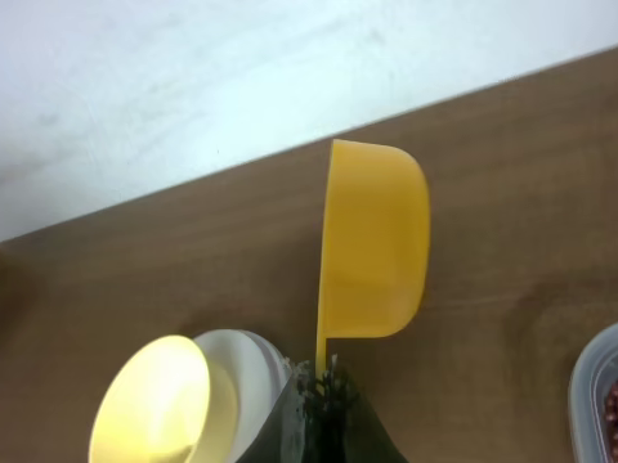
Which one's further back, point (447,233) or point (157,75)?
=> point (157,75)
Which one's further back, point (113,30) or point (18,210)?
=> point (18,210)
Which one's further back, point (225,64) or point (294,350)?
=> point (225,64)
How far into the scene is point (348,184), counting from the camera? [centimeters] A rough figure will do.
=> around 11 centimeters
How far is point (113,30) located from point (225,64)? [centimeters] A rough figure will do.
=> around 12 centimeters
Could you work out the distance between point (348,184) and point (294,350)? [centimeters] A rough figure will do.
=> around 29 centimeters
